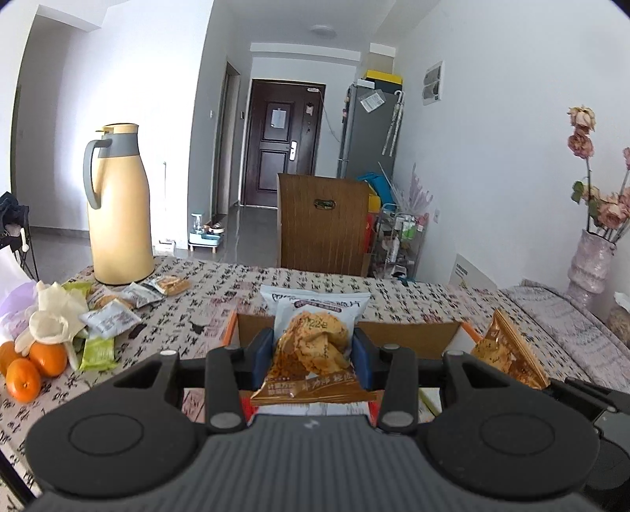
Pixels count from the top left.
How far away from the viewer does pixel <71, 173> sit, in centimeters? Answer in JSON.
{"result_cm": 231.7}

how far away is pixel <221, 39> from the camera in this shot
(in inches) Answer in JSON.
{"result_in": 92.5}

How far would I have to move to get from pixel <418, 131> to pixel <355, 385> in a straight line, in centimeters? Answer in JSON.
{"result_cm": 259.6}

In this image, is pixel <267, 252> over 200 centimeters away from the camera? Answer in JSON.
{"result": true}

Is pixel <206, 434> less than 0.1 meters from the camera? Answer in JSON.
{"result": true}

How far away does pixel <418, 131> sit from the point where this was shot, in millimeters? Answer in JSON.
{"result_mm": 2253}

